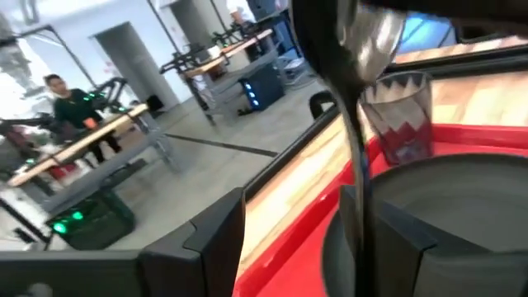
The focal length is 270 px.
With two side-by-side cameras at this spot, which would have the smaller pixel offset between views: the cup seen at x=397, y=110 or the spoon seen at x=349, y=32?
the cup
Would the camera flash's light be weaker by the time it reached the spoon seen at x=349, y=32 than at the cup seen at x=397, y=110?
no
